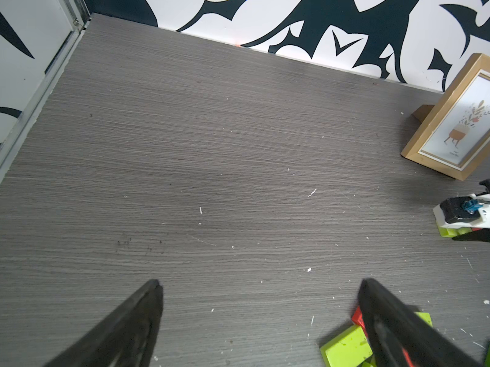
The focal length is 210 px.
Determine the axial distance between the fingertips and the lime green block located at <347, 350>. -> 7.1 centimetres.
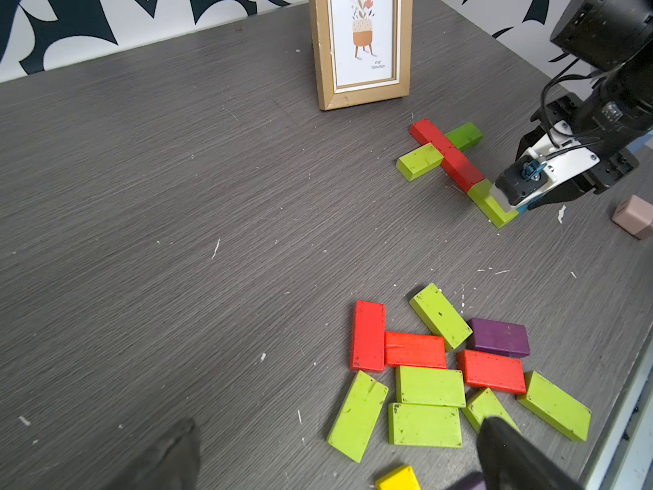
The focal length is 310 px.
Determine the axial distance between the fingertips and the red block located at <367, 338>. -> 16.0 centimetres.
